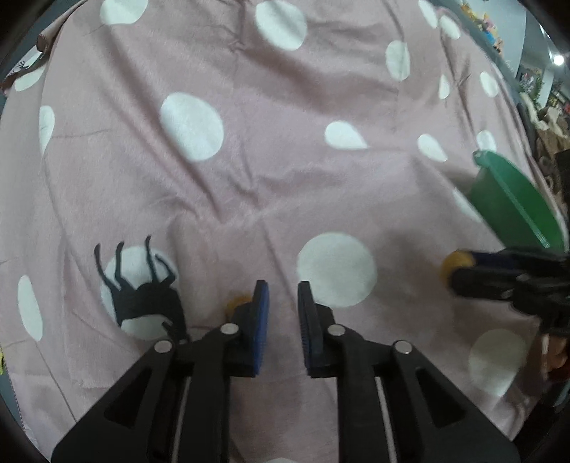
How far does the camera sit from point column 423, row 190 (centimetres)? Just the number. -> 22.2
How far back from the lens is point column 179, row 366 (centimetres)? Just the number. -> 6.1
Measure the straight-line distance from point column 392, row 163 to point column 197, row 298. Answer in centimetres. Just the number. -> 25.3
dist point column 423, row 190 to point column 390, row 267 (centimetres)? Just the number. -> 11.8
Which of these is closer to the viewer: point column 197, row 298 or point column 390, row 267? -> point column 197, row 298
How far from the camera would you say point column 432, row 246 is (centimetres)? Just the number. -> 18.8
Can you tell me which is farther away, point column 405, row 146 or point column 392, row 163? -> point column 405, row 146
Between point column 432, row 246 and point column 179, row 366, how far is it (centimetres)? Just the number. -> 23.1
